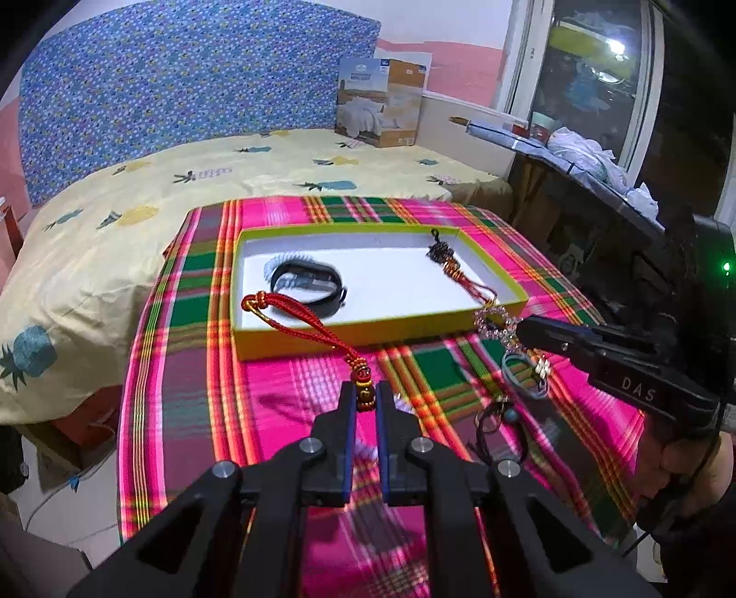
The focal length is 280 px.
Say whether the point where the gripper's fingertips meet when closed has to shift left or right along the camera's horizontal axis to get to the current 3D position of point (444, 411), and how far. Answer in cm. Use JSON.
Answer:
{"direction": "right", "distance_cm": 5.9}

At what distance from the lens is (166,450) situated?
0.431 ft

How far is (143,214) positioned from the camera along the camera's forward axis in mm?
482

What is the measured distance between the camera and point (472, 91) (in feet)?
3.545

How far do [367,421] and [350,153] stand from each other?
117.5cm

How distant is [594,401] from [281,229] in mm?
382

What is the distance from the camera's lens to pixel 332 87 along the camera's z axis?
1221 millimetres

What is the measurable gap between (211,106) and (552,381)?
1516mm

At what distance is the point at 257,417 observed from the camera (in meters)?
0.166

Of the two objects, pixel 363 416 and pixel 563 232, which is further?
pixel 563 232

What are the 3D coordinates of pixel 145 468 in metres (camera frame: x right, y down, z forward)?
(-0.137, 0.095, 0.117)

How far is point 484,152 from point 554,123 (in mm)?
639

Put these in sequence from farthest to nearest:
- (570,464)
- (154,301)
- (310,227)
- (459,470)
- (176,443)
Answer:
(310,227), (154,301), (570,464), (176,443), (459,470)

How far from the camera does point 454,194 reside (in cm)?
86.7

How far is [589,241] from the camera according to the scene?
1.020 meters

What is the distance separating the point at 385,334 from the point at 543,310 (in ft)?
0.772

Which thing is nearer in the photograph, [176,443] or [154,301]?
[176,443]

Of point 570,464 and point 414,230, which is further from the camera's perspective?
point 414,230

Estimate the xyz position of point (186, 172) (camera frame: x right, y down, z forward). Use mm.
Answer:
(-593, -481, 718)

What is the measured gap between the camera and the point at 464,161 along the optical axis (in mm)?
1276

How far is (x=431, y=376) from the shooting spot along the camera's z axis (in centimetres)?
21.4

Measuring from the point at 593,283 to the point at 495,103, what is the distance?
1096mm

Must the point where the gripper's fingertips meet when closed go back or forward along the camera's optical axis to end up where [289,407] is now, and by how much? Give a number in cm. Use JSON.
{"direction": "forward", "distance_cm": 4.5}

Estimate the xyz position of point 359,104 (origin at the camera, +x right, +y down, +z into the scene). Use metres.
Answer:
(-0.022, -1.136, 1.207)

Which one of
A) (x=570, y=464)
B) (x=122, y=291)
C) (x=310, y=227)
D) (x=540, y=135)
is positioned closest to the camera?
(x=570, y=464)

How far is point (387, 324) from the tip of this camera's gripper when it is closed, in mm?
86

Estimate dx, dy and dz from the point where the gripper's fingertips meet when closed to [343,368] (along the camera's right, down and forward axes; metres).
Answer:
(-0.015, 0.004, 0.077)
